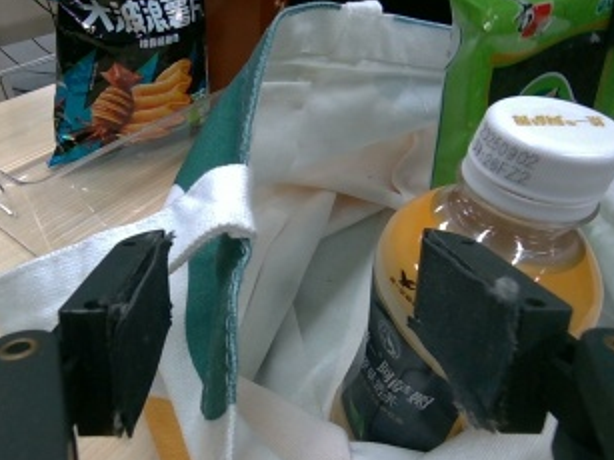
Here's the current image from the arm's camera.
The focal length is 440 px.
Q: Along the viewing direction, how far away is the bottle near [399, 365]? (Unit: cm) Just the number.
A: 14.2
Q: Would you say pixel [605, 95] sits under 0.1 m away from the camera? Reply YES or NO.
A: NO.
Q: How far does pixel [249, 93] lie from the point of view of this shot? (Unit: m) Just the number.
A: 0.145
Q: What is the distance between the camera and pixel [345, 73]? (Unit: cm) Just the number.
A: 24.6
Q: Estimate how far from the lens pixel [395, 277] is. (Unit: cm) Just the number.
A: 12.7
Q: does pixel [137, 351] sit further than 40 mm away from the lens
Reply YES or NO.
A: YES.
